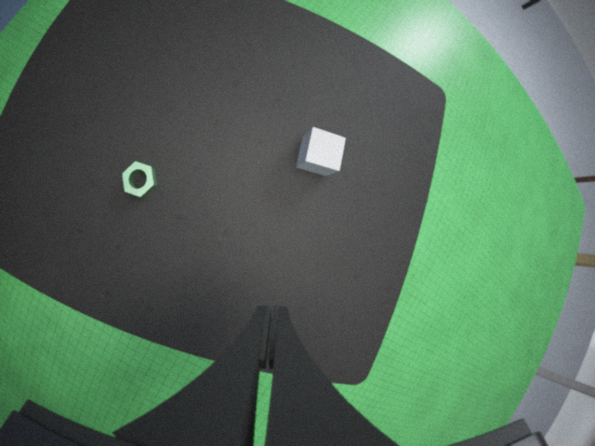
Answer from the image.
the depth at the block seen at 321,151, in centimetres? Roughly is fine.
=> 23 cm, roughly.
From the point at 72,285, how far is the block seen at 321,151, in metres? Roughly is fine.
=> Just about 0.25 m.
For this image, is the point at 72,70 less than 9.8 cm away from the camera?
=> no
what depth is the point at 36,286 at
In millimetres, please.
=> Estimated at 183 mm.
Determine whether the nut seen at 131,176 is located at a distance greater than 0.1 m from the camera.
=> yes
